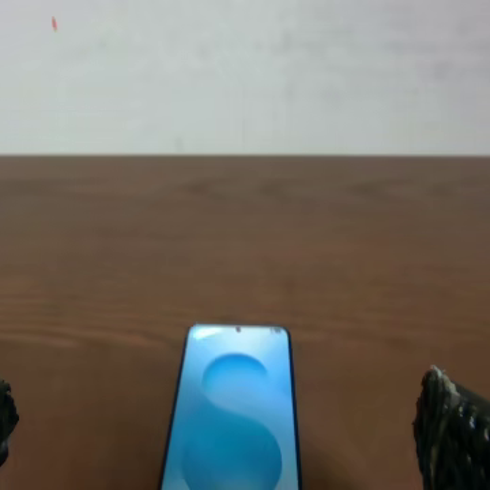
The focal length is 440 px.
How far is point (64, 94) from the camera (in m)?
0.57
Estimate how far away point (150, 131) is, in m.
0.59
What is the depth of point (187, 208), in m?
0.49
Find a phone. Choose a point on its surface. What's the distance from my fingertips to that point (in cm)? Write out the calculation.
Where the fingertips would meet: at (214, 402), depth ~ 9.5 cm
Phone: at (232, 440), depth ~ 24.9 cm
Forward = object depth - fingertip depth = 24.9 - 9.5 = 15.4 cm
Right of the fingertips ~ 0.9 cm
Down from the fingertips ~ 7.6 cm
Distance = sqrt(forward**2 + right**2 + down**2) = sqrt(15.4**2 + 0.9**2 + 7.6**2) = 17.2 cm
